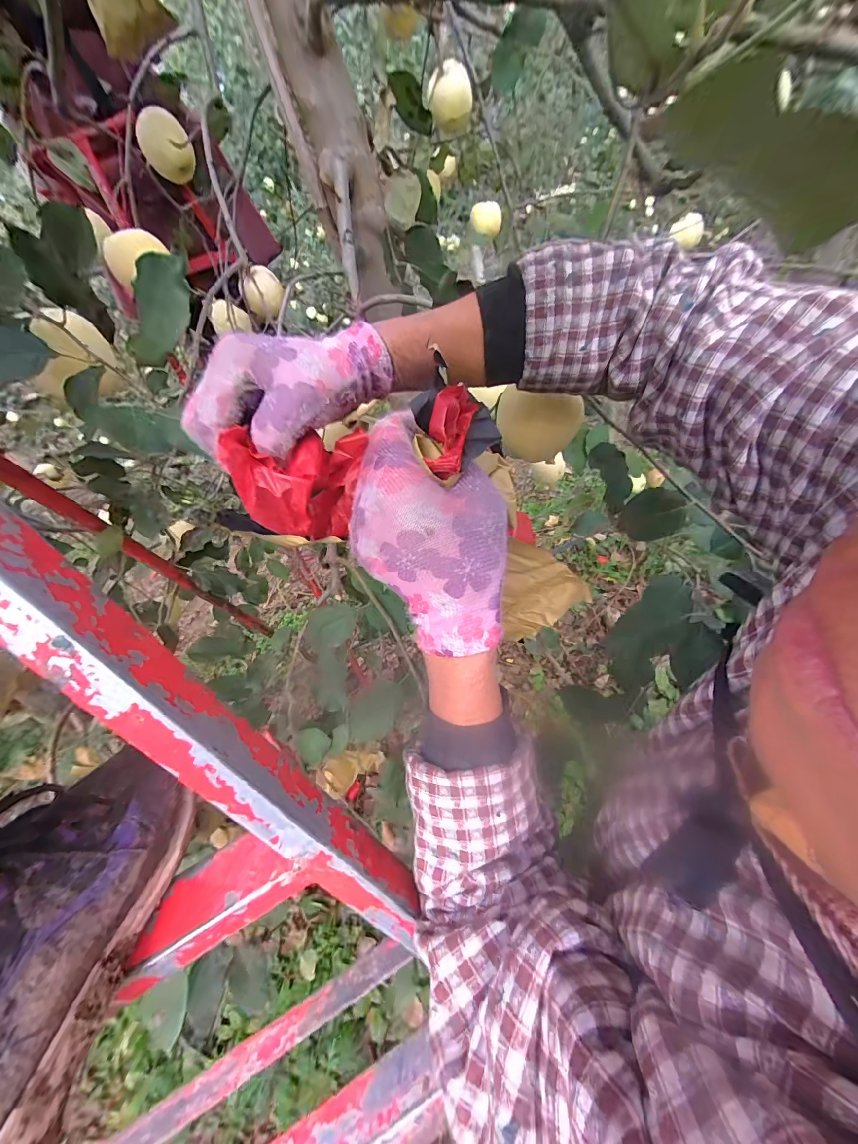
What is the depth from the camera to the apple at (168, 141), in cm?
76.8
